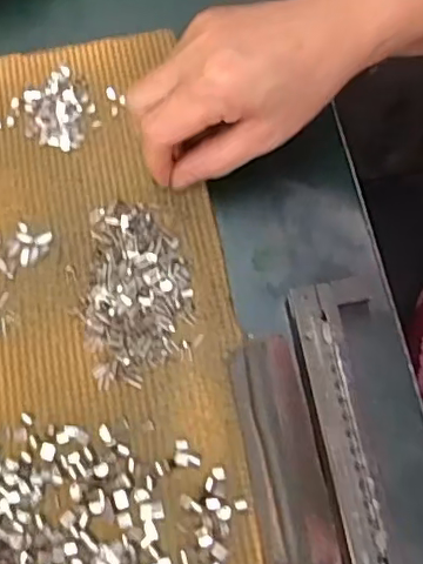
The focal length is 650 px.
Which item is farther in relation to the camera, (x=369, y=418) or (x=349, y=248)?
(x=349, y=248)

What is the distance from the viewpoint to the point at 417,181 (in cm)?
120.8

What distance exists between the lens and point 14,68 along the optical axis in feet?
1.28

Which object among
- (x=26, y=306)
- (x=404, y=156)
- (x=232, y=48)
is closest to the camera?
(x=232, y=48)

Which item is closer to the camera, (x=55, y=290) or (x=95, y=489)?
(x=95, y=489)

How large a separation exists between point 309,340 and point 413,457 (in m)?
0.07

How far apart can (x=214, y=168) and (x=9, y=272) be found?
12.3cm

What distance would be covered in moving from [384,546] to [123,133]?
0.811 feet

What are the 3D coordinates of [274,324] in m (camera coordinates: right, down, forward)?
(0.033, 0.022, 0.350)

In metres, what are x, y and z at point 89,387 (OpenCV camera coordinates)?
(-0.061, 0.052, 0.332)

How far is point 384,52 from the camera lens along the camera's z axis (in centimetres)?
32.7

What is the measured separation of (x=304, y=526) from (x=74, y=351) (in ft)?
0.45

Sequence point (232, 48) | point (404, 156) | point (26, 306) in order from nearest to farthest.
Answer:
point (232, 48)
point (26, 306)
point (404, 156)

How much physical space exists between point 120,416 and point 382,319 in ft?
0.47

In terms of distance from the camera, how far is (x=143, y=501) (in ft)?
1.03

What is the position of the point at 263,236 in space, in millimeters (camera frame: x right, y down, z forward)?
(29, -25, 362)

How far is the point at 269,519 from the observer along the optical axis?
1.028 ft

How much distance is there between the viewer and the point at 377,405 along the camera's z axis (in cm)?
33.1

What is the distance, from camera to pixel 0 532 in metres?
0.31

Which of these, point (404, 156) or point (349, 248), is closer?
point (349, 248)

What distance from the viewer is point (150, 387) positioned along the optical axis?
0.33m

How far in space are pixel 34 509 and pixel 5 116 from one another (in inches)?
8.56

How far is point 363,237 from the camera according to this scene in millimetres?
367
